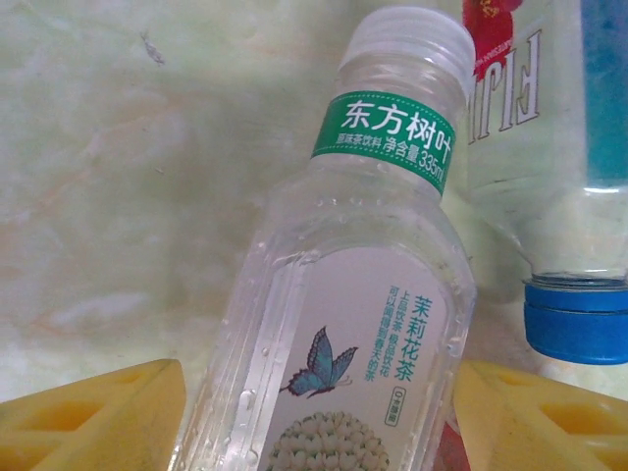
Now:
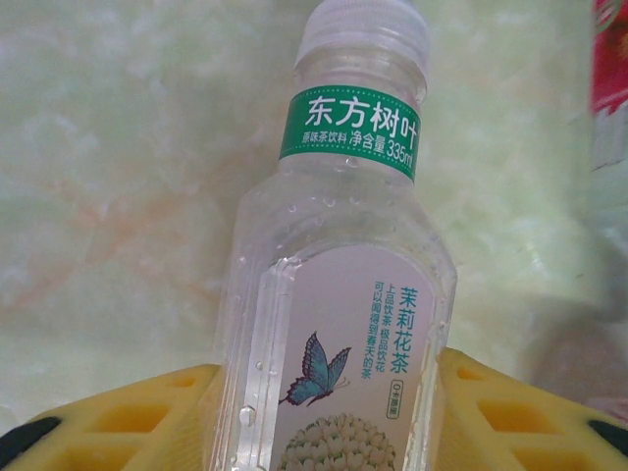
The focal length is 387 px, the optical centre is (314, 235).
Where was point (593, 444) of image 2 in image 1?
on the gripper
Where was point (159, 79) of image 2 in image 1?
out of view
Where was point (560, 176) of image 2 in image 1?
hidden
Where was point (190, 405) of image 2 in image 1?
on the gripper
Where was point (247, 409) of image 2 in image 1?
moved
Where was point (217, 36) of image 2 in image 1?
[26, 36]
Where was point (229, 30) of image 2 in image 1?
[39, 28]
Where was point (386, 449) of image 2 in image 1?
moved
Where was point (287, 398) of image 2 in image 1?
moved
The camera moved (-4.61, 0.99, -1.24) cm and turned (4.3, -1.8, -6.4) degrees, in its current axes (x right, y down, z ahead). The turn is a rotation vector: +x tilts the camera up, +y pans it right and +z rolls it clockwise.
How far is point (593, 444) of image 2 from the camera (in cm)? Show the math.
Same point in image 1: it moves with the camera, so can't triangulate
Depth by eye ≈ 5.7 cm
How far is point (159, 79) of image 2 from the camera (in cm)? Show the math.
Same point in image 1: out of view, so can't triangulate
Depth by eye ≈ 14.1 cm
